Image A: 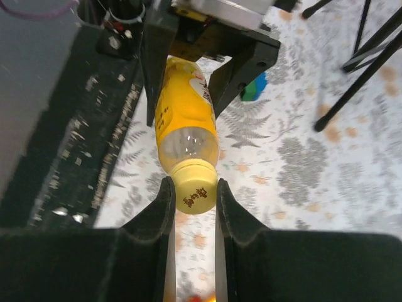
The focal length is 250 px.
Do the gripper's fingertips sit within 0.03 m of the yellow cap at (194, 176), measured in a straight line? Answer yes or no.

yes

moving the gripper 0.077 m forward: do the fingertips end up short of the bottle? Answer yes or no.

no

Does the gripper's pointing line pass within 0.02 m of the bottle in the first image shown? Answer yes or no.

yes

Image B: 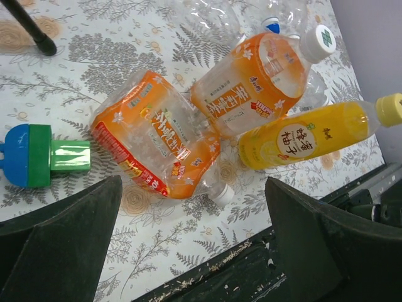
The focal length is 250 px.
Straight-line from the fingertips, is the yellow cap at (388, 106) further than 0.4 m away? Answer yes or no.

no

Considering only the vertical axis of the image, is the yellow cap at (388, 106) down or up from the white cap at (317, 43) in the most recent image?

down

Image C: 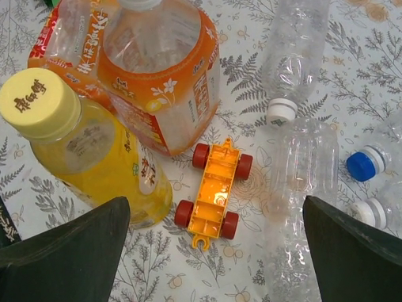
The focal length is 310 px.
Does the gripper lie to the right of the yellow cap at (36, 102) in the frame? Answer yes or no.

yes

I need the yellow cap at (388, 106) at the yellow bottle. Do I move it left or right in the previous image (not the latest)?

left

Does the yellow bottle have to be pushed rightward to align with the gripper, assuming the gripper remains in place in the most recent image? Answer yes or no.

yes

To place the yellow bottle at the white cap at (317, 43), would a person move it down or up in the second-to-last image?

up

